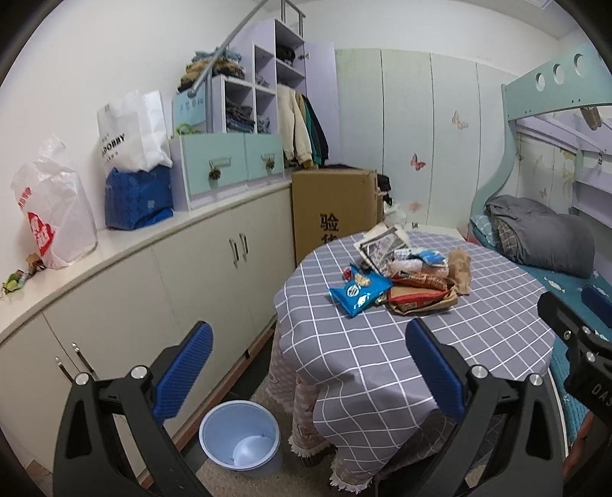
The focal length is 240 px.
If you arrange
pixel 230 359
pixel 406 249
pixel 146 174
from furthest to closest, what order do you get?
pixel 230 359 → pixel 146 174 → pixel 406 249

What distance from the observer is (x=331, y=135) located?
1.66 metres

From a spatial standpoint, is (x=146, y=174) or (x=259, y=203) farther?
(x=259, y=203)

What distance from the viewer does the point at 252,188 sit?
113.8cm

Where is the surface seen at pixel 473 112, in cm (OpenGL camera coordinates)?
(126.3, 109.2, -120.8)

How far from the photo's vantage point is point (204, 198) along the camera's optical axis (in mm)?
861

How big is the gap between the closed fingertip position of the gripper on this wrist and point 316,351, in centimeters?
18.1

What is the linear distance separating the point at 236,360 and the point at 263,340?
23.6cm

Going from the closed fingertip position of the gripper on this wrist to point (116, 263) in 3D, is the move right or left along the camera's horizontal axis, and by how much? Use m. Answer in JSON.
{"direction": "left", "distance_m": 0.495}

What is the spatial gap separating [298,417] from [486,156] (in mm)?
1997

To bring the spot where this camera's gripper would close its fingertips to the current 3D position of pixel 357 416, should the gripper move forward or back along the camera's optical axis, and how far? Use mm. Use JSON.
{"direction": "forward", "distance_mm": 107}

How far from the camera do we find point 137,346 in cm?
52.3

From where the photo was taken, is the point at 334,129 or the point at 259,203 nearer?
the point at 259,203

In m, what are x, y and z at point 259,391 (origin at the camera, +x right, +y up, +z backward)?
(-0.224, -0.624, -0.935)

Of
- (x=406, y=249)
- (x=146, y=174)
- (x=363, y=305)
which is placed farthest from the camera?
(x=146, y=174)

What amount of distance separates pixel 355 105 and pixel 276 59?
734 millimetres

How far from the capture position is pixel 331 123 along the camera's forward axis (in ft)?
5.31

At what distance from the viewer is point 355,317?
1.108ft

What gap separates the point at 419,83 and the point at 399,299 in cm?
182.6

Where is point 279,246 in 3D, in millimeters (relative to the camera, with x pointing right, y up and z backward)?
(-160, 49, -1284)

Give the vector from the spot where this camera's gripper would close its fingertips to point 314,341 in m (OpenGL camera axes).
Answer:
(0.009, -0.080, -0.170)

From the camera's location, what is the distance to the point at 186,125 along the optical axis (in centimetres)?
88.5

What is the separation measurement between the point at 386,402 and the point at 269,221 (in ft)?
3.41

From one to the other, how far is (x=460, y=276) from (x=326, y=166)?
1.43 metres

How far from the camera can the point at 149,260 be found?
1.846 feet

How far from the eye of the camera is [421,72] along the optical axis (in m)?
1.23
